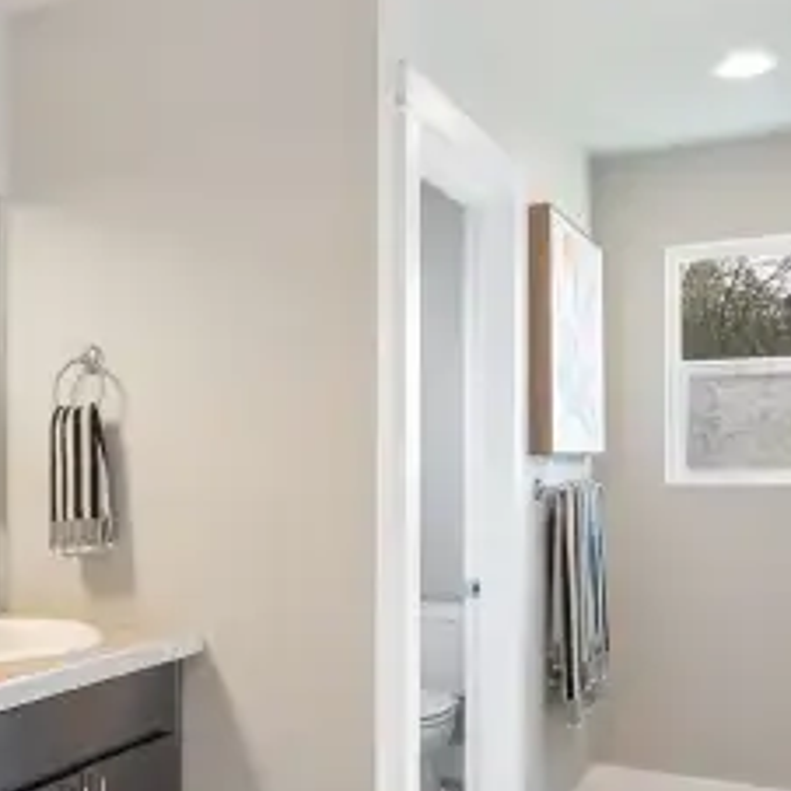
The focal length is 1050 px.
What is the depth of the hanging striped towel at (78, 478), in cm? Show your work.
Edge pixels: (82, 403), (81, 553)
True span ~ 34.4 cm
Apparent span = sqrt((82 - 81)**2 + (553 - 403)**2) = 150 px
Distance from the camera = focal length * true span / apparent span = 1050 * 34.4 / 150 = 240.8 cm
